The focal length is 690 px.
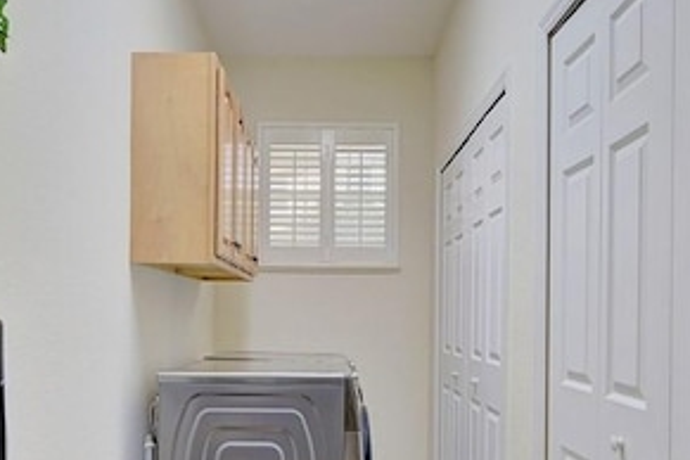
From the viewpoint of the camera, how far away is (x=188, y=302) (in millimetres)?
3812

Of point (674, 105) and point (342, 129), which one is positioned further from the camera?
point (342, 129)

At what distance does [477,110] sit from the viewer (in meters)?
3.32

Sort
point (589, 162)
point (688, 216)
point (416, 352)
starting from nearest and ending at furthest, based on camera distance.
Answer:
point (688, 216)
point (589, 162)
point (416, 352)

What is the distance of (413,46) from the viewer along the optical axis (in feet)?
15.4

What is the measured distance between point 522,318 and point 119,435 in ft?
4.88

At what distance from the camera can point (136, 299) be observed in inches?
107

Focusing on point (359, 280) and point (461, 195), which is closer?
point (461, 195)

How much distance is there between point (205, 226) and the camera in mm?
2656

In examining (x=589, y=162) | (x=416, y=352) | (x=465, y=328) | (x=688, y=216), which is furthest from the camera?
(x=416, y=352)

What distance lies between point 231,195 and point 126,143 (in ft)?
1.89

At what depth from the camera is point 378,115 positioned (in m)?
4.88

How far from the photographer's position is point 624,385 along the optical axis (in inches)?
63.3

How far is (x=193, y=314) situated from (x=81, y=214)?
6.31 ft

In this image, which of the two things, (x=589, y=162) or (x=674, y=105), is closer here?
(x=674, y=105)

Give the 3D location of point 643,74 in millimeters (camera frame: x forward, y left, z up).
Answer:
(1600, -646, 327)

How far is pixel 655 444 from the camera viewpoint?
1.43m

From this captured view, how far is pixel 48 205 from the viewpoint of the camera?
185cm

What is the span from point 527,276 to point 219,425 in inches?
47.9

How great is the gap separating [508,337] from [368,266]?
2.17m

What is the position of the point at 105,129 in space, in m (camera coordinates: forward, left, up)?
(2.35, 0.81, 0.33)

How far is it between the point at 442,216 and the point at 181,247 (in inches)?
84.5

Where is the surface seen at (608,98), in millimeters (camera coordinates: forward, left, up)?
(1796, -642, 312)
